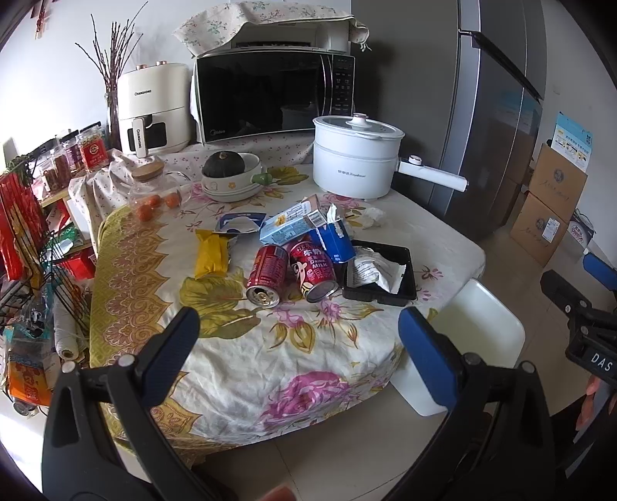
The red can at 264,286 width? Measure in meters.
Close to 0.048 meters.
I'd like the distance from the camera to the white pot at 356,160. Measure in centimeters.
Around 50.0 centimeters.
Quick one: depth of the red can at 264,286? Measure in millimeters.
It's about 308 millimeters away.
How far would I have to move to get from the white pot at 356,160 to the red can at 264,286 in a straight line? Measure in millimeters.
About 355 millimeters, straight-line.
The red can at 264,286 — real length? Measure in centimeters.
Probably 9.5 centimeters.
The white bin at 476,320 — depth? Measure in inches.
Roughly 16.9 inches.
